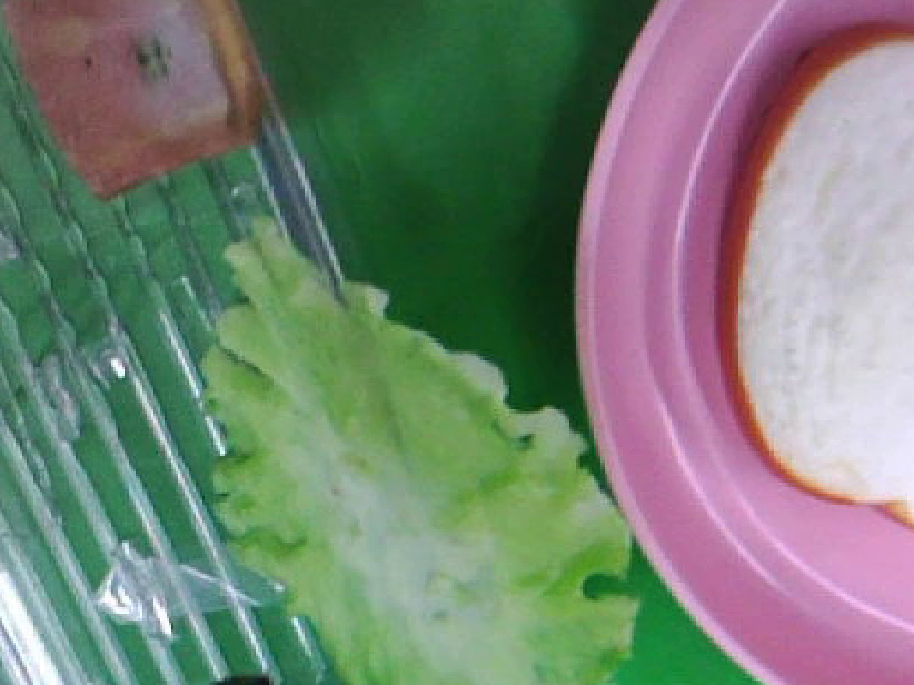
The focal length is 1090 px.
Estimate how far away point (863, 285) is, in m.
0.211
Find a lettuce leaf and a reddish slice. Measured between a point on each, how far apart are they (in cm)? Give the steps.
Lettuce leaf: pixel (434, 525), depth ~ 18.4 cm
Reddish slice: pixel (138, 63), depth ~ 21.8 cm
Gap across the image ~ 10.9 cm
Depth gap = 21.8 - 18.4 = 3.4 cm
Total distance = sqrt(gap across the image**2 + depth gap**2) = sqrt(10.9**2 + 3.4**2) = 11.4 cm
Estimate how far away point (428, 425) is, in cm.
17.4
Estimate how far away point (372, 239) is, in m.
0.231
